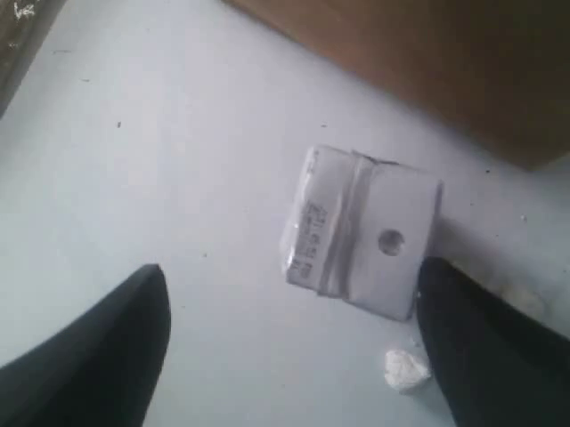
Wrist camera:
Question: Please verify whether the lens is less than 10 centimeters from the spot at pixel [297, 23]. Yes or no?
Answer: no

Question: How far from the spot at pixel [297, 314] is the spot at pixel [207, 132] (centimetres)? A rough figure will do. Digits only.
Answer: 12

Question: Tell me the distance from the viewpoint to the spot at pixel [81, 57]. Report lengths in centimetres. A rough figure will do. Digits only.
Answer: 28

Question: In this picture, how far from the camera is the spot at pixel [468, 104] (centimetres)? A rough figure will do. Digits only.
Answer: 19

